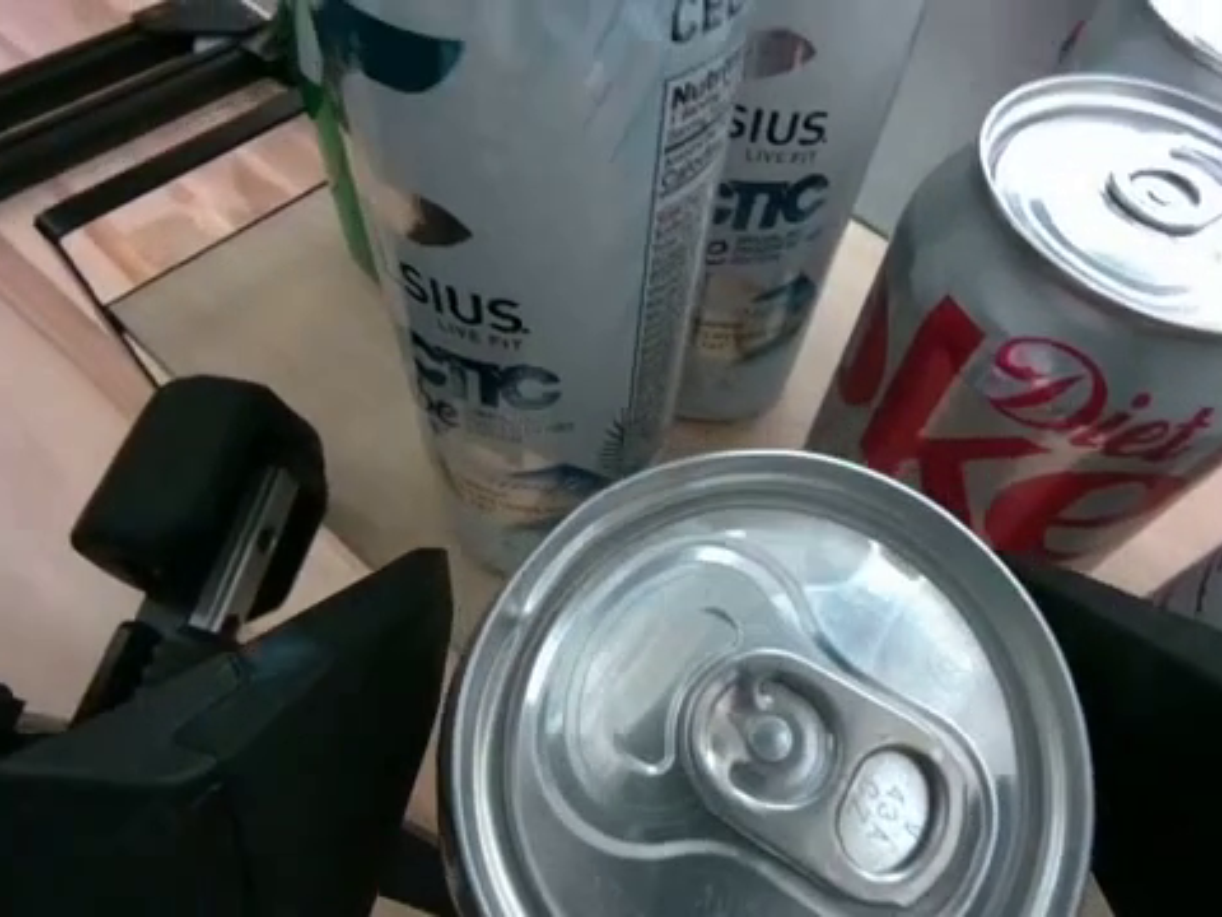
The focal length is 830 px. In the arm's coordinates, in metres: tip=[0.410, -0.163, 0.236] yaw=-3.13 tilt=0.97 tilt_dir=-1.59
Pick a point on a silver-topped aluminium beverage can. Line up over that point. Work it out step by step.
Silver-topped aluminium beverage can: pixel (826, 59)
Where the gripper would land: (739, 591)
Error right in the image: about 0.016 m
Error up in the image: about 0.088 m
Image right, in the arm's axes = (cos(yaw), sin(yaw)) = (cos(-3.13), sin(-3.13)) = (-1.000, -0.012)
Image up, in the arm's axes = (-sin(yaw), cos(yaw)) = (0.012, -1.000)
Move = error right * image right + error up * image up = 0.016 * (-1.000, -0.012) + 0.088 * (0.012, -1.000) = (-0.015, -0.088) m
Target = tip + move = (0.410, -0.163) + (-0.015, -0.088) = (0.395, -0.251) m
Length of the move = sqrt((-0.015)^2 + (-0.088)^2) = 0.089 m
Lined up before the move (within 0.02 m)? 0.089 >= 0.02, so no
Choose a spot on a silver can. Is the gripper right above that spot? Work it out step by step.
Silver can: pixel (762, 722)
Where the gripper would land: (739, 591)
Error right in the image: about -0.003 m
Error up in the image: about -0.025 m
Image right, in the arm's axes = (cos(yaw), sin(yaw)) = (cos(-3.13), sin(-3.13)) = (-1.000, -0.012)
Image up, in the arm's axes = (-sin(yaw), cos(yaw)) = (0.012, -1.000)
Move = error right * image right + error up * image up = -0.003 * (-1.000, -0.012) + (-0.025) * (0.012, -1.000) = (0.003, 0.025) m
Target = tip + move = (0.410, -0.163) + (0.003, 0.025) = (0.413, -0.138) m
Length of the move = sqrt(0.003^2 + 0.025^2) = 0.025 m
Lined up (within 0.02 m)? 0.025 >= 0.02, so no
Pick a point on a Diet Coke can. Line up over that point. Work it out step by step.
Diet Coke can: pixel (1118, 268)
Where the gripper would land: (739, 591)
Error right in the image: about 0.049 m
Error up in the image: about 0.035 m
Image right, in the arm's axes = (cos(yaw), sin(yaw)) = (cos(-3.13), sin(-3.13)) = (-1.000, -0.012)
Image up, in the arm's axes = (-sin(yaw), cos(yaw)) = (0.012, -1.000)
Move = error right * image right + error up * image up = 0.049 * (-1.000, -0.012) + 0.035 * (0.012, -1.000) = (-0.049, -0.036) m
Target = tip + move = (0.410, -0.163) + (-0.049, -0.036) = (0.361, -0.199) m
Length of the move = sqrt((-0.049)^2 + (-0.036)^2) = 0.061 m
Lined up before the move (within 0.02 m)? 0.061 >= 0.02, so no
